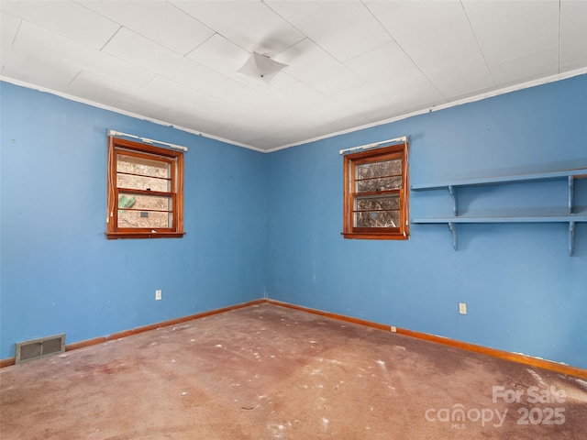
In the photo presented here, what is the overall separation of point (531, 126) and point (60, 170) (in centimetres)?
456

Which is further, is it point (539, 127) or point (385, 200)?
point (385, 200)

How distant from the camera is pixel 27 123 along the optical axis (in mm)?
2779

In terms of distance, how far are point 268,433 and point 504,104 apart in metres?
3.42

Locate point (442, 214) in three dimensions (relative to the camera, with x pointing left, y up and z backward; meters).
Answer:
(-1.62, 0.06, -3.21)

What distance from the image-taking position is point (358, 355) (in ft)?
9.35

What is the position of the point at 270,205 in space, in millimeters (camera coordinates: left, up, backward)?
(398, 242, -5031)

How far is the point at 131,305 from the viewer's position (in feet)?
11.3

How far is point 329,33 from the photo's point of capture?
2027mm

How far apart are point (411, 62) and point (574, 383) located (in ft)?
9.36

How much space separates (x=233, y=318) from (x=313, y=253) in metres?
1.45

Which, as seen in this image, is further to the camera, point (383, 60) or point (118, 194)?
point (118, 194)

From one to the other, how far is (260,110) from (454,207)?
2.36 meters

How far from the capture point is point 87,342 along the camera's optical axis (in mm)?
3086

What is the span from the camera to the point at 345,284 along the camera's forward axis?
4.02 metres

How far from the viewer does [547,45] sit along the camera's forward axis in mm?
2156

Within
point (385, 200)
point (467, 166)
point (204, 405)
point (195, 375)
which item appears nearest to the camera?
point (204, 405)

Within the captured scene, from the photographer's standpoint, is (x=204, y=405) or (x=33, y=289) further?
(x=33, y=289)

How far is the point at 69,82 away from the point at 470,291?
4.39 metres

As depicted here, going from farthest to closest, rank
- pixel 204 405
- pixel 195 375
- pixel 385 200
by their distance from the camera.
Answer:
1. pixel 385 200
2. pixel 195 375
3. pixel 204 405

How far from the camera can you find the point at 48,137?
290 cm

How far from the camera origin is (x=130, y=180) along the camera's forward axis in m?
3.58

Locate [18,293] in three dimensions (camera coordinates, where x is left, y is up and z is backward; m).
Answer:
(2.52, -0.68, -2.71)
